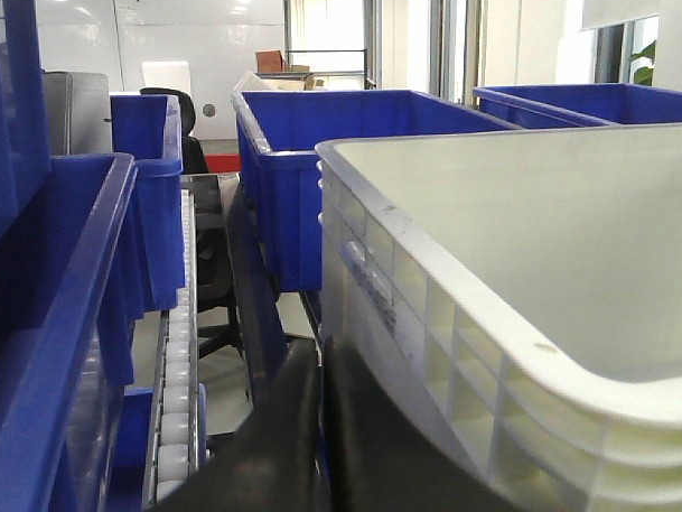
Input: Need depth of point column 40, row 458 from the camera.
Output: About 17.2 cm.
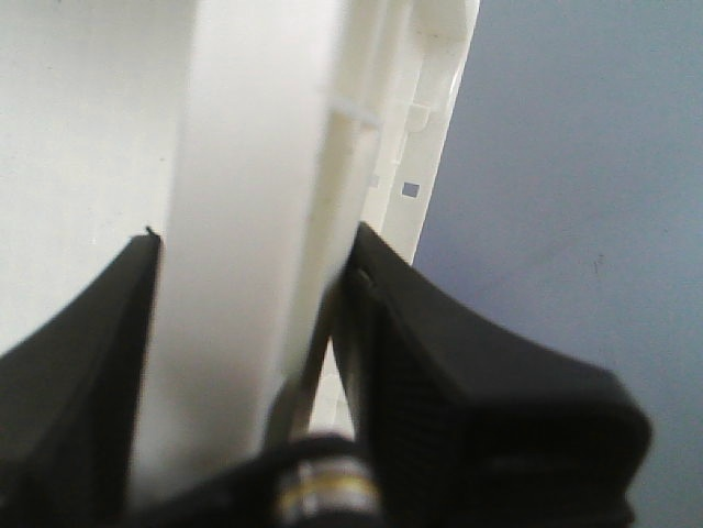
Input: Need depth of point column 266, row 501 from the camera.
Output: About 5.9 cm.
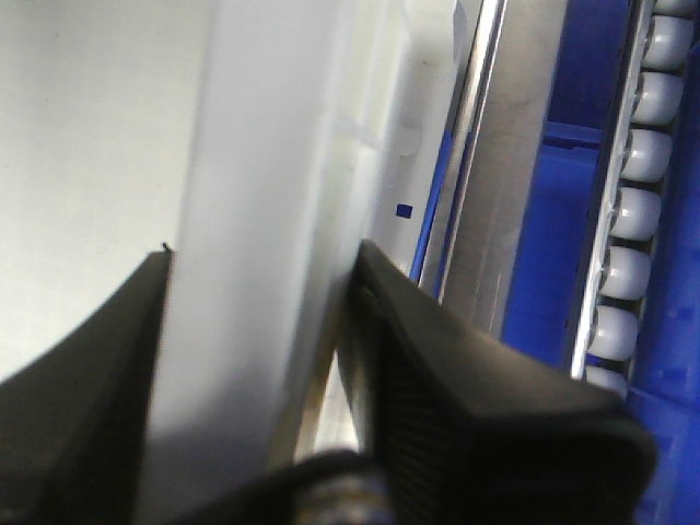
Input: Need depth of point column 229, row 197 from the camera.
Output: About 7.3 cm.
